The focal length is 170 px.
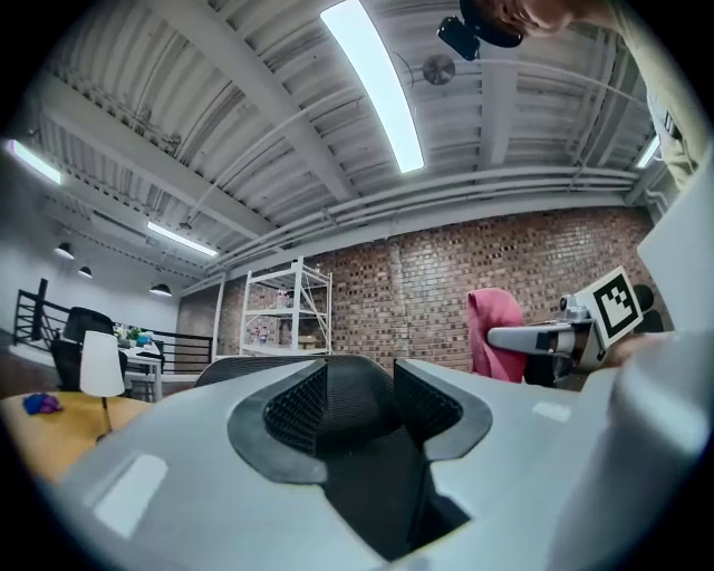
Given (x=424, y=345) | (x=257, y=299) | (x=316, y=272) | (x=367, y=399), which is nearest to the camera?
(x=367, y=399)

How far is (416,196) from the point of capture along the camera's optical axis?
1647 millimetres

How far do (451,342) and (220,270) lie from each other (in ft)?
15.988

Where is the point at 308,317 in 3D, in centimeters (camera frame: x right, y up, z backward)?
(-67.2, -49.3, -216.4)

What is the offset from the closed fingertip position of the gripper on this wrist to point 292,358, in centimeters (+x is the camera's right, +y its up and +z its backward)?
(-13.1, -9.3, -17.6)

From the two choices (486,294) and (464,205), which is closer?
(486,294)

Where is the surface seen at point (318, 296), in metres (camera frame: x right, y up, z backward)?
(-0.547, -0.213, -2.237)

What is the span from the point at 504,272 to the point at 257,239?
328.8 cm

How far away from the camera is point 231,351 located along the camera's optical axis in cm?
275.5

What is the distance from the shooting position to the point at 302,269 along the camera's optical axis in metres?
1.722

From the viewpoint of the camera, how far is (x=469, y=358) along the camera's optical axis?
137.3 centimetres

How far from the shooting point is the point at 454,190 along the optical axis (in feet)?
4.901

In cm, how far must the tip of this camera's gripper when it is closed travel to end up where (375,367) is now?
21.4

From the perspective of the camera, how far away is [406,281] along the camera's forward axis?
72.60 inches

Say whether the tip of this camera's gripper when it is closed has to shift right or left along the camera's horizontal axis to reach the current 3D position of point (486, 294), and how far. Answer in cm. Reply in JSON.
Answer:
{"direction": "right", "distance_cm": 16.7}

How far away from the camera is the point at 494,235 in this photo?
1572 millimetres

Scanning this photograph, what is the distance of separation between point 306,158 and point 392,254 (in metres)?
1.382

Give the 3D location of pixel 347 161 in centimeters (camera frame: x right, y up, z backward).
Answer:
(-12.6, 132.8, -163.7)

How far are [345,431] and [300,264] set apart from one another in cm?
162.7

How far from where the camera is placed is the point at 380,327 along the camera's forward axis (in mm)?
1810

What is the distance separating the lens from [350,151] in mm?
1520

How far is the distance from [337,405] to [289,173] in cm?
223.8

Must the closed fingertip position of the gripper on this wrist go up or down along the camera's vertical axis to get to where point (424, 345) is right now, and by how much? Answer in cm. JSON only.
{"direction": "down", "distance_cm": 60.6}

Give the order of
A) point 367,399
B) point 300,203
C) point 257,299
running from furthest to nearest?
1. point 257,299
2. point 300,203
3. point 367,399

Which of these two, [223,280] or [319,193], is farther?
[223,280]

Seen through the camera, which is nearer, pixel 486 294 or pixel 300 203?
pixel 486 294

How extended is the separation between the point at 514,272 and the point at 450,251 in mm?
747
